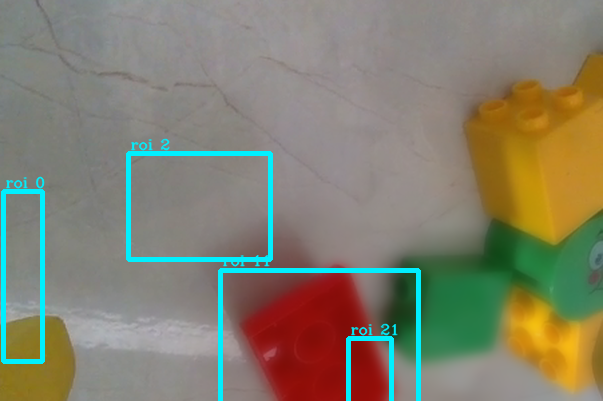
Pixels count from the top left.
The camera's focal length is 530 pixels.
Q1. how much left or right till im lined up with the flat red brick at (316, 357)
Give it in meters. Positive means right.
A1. -0.004

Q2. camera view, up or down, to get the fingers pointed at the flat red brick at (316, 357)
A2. down

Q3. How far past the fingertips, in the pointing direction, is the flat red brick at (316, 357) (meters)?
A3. 0.035

